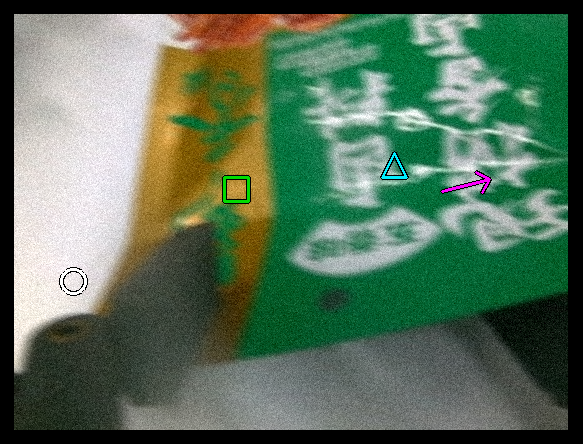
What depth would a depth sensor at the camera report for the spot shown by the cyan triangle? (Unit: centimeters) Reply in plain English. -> 11.1 centimetres from the camera.
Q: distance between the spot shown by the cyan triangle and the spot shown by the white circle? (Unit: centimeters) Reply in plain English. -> roughly 12.8 centimetres
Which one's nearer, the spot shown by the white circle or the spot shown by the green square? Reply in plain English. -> I'd say the spot shown by the green square.
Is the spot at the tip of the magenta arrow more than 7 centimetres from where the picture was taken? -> Yes.
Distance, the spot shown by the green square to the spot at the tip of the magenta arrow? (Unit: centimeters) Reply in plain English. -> Around 7.8 centimetres, point to point.
